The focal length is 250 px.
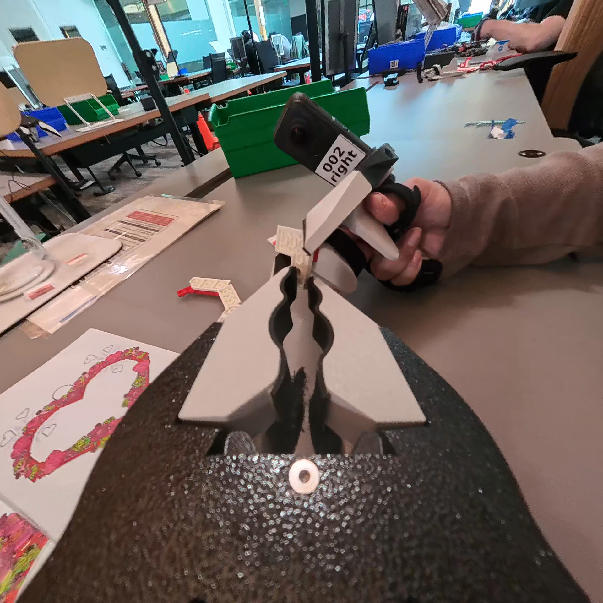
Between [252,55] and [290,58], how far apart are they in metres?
0.664

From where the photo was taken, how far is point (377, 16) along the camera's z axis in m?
1.960

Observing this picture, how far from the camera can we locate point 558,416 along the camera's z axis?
6.00 inches

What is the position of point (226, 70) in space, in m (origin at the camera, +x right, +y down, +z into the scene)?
(-1.339, -4.136, 4.524)

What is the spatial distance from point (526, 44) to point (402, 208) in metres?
1.777

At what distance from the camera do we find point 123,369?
0.221 metres

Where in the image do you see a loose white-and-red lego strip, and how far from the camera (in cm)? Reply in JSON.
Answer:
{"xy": [212, 287], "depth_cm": 26.7}

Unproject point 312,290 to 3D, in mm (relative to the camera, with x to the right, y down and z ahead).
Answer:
(5, -5, 120)

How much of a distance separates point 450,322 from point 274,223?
0.261 meters

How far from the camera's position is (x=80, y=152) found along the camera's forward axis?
4.268ft

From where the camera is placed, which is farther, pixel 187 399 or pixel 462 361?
pixel 462 361

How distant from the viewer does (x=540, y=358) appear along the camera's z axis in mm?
178

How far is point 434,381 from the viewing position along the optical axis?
0.243 ft

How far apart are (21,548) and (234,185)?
50.2 centimetres

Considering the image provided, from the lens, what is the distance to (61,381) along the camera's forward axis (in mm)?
217

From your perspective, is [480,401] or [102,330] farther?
[102,330]

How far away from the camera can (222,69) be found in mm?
4459

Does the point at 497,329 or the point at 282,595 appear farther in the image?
the point at 497,329
